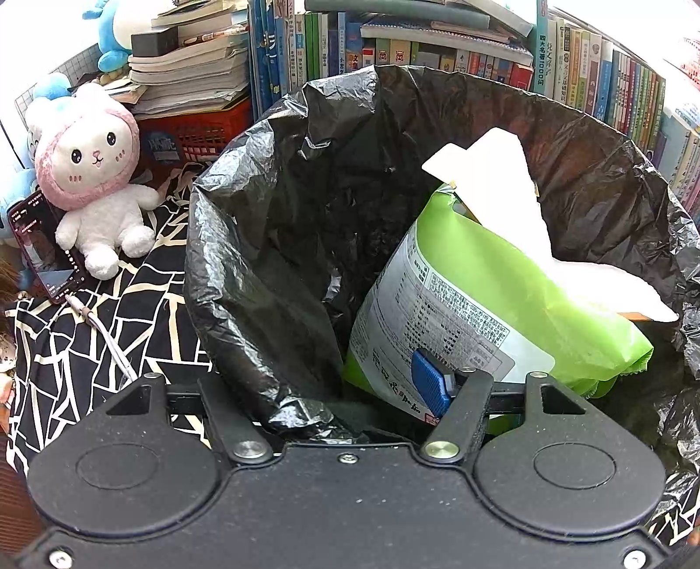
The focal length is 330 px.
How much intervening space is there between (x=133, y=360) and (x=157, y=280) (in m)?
0.109

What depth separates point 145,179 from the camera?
1.635ft

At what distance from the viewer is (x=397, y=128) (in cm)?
23.3

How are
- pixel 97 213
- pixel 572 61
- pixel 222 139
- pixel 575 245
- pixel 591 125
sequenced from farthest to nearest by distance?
pixel 222 139
pixel 97 213
pixel 572 61
pixel 575 245
pixel 591 125

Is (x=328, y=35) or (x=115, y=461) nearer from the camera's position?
(x=115, y=461)

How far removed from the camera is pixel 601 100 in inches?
11.32

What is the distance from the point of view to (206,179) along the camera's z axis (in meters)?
0.117

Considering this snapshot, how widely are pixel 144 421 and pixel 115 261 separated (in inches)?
15.99

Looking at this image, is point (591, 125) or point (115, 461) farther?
point (591, 125)

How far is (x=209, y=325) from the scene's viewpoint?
0.286ft

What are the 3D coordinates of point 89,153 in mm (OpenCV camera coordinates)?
(-324, -152, 291)

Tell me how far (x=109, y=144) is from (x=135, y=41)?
0.164 m

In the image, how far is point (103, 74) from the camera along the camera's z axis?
37.2 centimetres

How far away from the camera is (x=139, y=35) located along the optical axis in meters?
0.289

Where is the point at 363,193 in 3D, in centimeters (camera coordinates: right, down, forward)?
(1.2, -6.3, 24.5)

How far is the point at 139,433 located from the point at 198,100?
423 millimetres

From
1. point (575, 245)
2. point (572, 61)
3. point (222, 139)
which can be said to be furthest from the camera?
point (222, 139)

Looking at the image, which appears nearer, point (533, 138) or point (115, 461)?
point (115, 461)

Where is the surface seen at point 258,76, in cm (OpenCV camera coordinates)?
(-11.6, -25.7, 35.6)

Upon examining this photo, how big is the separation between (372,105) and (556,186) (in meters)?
0.153

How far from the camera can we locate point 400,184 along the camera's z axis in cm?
25.5

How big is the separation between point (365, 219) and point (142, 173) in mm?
491

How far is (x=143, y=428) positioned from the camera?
0.059m
